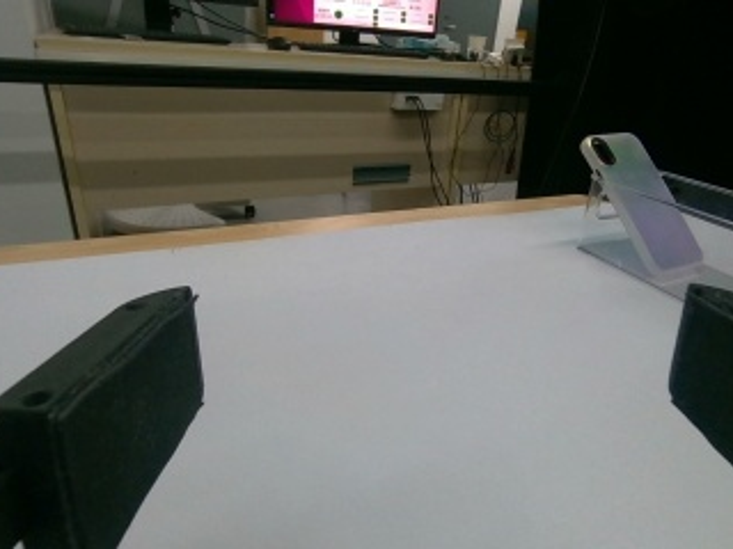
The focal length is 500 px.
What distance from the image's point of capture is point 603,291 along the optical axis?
397 mm

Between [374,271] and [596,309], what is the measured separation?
0.173 metres

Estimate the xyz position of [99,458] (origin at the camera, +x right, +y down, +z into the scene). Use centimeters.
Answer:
(-3.4, 2.4, 6.5)

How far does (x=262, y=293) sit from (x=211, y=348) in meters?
0.075

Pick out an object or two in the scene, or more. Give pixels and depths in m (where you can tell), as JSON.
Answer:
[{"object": "monitor", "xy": [353, 14]}, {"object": "iridescent phone case", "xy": [640, 207], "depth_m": 0.430}]

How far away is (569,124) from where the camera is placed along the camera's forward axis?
1423 millimetres

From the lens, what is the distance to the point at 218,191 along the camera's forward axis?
1.441 meters

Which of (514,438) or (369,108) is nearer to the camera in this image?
(514,438)

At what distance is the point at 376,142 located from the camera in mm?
1572

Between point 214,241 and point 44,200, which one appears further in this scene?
point 44,200

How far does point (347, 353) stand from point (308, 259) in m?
0.140

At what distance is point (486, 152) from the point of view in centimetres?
174.5

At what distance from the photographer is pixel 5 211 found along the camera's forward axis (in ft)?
3.982

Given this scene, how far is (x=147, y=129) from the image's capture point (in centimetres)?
129.2

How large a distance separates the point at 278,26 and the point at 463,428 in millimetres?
1722

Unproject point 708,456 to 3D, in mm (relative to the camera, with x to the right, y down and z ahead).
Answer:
(166, 88, 234)

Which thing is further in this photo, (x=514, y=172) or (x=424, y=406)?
(x=514, y=172)

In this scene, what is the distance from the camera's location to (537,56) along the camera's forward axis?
1480 millimetres
